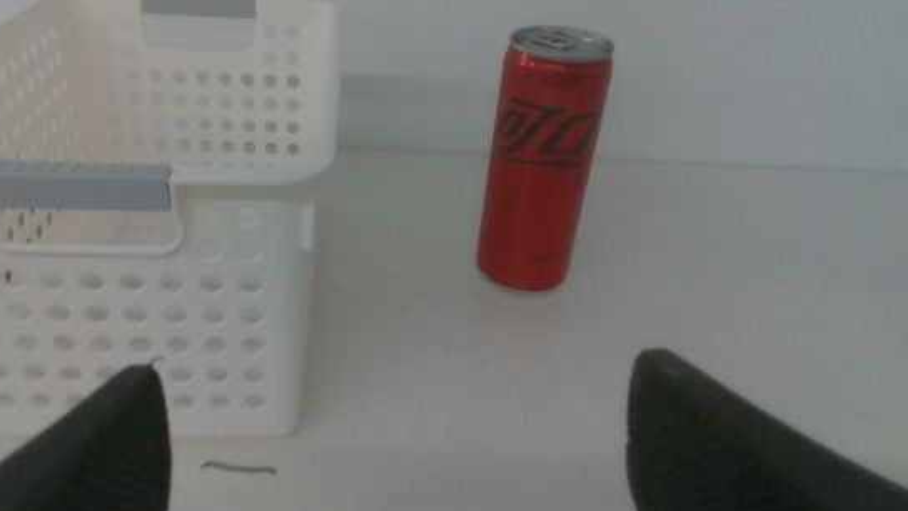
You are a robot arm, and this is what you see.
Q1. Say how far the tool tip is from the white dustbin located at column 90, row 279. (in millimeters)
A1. 208

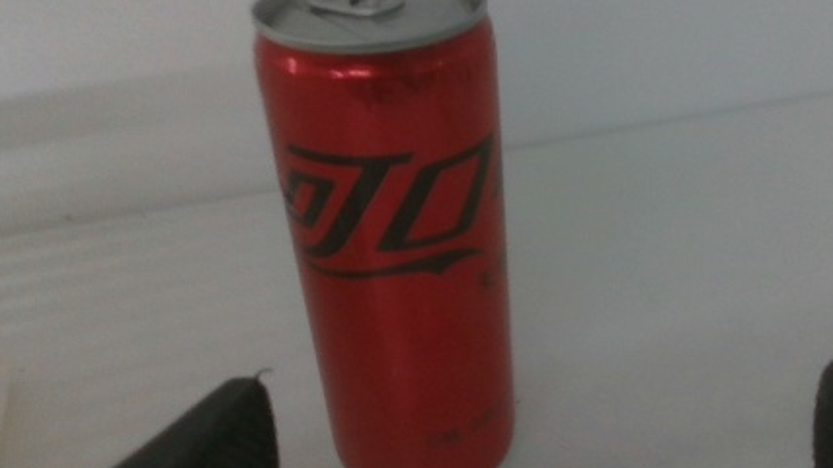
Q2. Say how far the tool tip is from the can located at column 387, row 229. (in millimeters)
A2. 92

